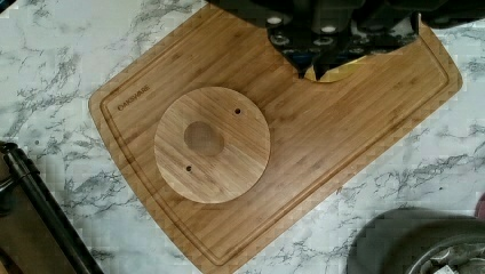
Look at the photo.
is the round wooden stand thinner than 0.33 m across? Yes
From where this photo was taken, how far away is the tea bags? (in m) 0.295 m
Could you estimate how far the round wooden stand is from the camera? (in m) 0.380 m
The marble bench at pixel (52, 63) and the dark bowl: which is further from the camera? The marble bench
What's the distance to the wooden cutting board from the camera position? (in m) 0.439 m
